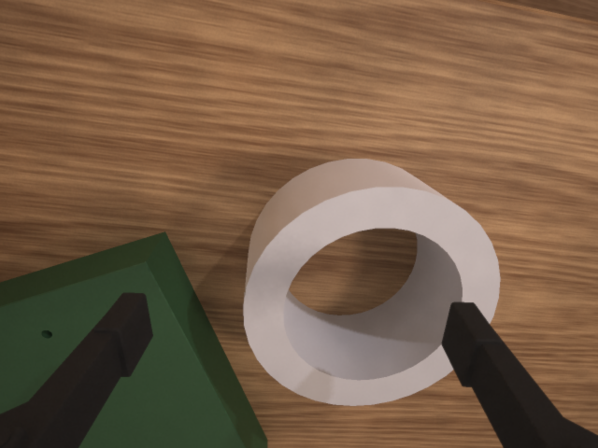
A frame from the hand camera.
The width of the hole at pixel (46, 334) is 0.004 metres.
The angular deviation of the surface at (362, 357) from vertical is 0 degrees.
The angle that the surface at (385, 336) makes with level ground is 90 degrees.
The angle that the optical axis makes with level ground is 67 degrees.
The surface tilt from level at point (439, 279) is 90 degrees.
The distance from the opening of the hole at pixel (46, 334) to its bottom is 0.004 metres.
